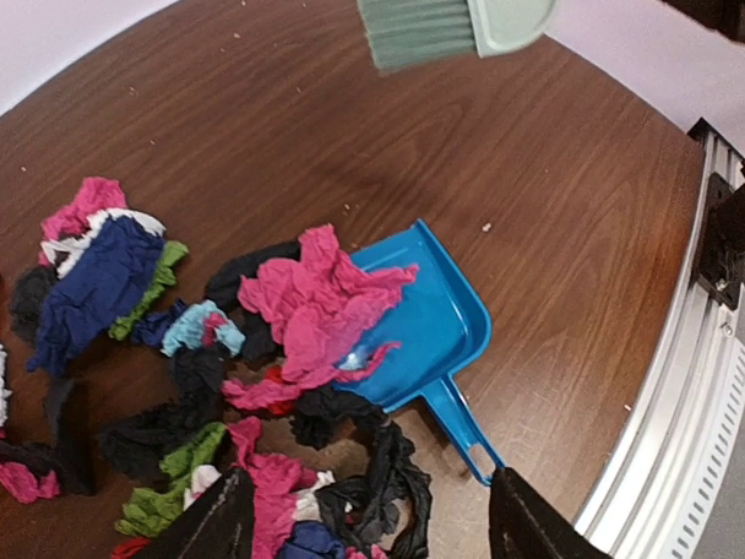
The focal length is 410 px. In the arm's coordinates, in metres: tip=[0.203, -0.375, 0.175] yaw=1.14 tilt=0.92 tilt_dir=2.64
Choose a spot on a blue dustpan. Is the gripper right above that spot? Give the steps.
Blue dustpan: pixel (439, 320)
Spot straight below the gripper: (348, 485)
Offset right in the picture ≈ 0.062 m
Offset up in the picture ≈ 0.110 m
Picture right, in the arm's axes = (cos(yaw), sin(yaw)) = (cos(1.14), sin(1.14)) = (0.418, 0.909)
Picture up, in the arm's axes = (-sin(yaw), cos(yaw)) = (-0.909, 0.418)
Move = offset right * picture right + offset up * picture up = 0.062 * (0.418, 0.909) + 0.110 * (-0.909, 0.418) = (-0.074, 0.102) m
Goal = tip + move = (0.203, -0.375) + (-0.074, 0.102) = (0.129, -0.273) m
Distance to move = sqrt((-0.074)^2 + 0.102^2) = 0.126 m
Lined up (within 0.02 m)? 0.126 >= 0.02, so no
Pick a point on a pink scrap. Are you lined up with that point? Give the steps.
Pink scrap: pixel (99, 194)
Spot straight below the gripper: (348, 485)
Offset right in the picture ≈ -0.203 m
Offset up in the picture ≈ 0.190 m
Picture right, in the arm's axes = (cos(yaw), sin(yaw)) = (cos(1.14), sin(1.14)) = (0.418, 0.909)
Picture up, in the arm's axes = (-sin(yaw), cos(yaw)) = (-0.909, 0.418)
Move = offset right * picture right + offset up * picture up = -0.203 * (0.418, 0.909) + 0.190 * (-0.909, 0.418) = (-0.258, -0.105) m
Goal = tip + move = (0.203, -0.375) + (-0.258, -0.105) = (-0.055, -0.480) m
Distance to move = sqrt((-0.258)^2 + (-0.105)^2) = 0.279 m
Lined up (within 0.02 m)? 0.279 >= 0.02, so no
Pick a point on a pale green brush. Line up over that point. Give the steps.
Pale green brush: pixel (423, 16)
Spot straight below the gripper: (348, 485)
Offset right in the picture ≈ 0.028 m
Offset up in the picture ≈ 0.219 m
Picture right, in the arm's axes = (cos(yaw), sin(yaw)) = (cos(1.14), sin(1.14)) = (0.418, 0.909)
Picture up, in the arm's axes = (-sin(yaw), cos(yaw)) = (-0.909, 0.418)
Move = offset right * picture right + offset up * picture up = 0.028 * (0.418, 0.909) + 0.219 * (-0.909, 0.418) = (-0.187, 0.117) m
Goal = tip + move = (0.203, -0.375) + (-0.187, 0.117) = (0.016, -0.258) m
Distance to move = sqrt((-0.187)^2 + 0.117^2) = 0.221 m
Lined up before moving (within 0.02 m)? 0.221 >= 0.02, so no
